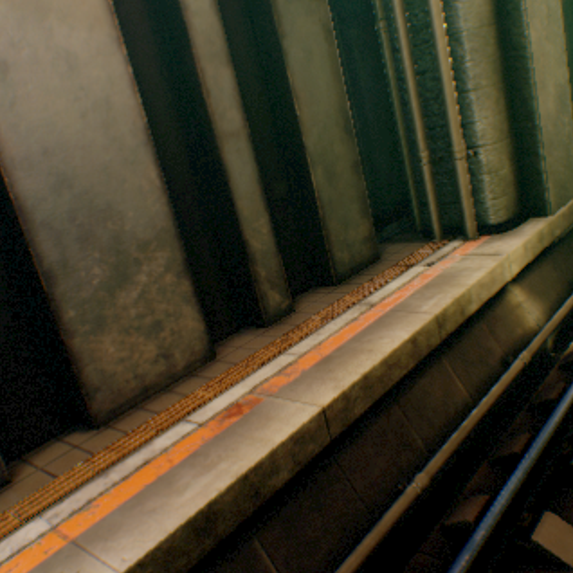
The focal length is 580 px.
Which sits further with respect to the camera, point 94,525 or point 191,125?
point 191,125

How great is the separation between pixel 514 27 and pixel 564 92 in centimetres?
171

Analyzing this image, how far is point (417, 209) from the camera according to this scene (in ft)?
32.5

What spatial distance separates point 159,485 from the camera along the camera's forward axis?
14.1ft

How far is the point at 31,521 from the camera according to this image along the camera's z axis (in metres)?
4.24

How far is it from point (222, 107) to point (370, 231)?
3.11 m

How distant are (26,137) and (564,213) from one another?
787cm

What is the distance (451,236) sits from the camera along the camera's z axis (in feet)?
29.3

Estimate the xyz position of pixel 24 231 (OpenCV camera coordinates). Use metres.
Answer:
(-2.24, -0.48, 4.95)

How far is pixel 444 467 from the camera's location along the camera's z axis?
18.5ft

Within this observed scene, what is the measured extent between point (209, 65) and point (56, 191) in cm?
233

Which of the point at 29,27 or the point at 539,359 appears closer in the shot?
the point at 29,27

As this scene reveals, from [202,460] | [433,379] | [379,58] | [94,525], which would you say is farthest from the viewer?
[379,58]

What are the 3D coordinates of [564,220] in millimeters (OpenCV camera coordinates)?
(4447, -1058, 9137)

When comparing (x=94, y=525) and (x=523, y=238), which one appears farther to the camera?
(x=523, y=238)

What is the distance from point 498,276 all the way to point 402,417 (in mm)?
2715

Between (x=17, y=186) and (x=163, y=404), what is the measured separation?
239cm

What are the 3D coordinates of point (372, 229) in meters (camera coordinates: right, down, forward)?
(1.29, -0.86, 8.61)

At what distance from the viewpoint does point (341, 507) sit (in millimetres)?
4818

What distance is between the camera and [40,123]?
5019 millimetres

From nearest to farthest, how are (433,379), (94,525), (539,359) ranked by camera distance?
(94,525) < (433,379) < (539,359)

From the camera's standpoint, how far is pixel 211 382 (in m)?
5.83

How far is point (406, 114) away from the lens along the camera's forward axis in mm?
8907
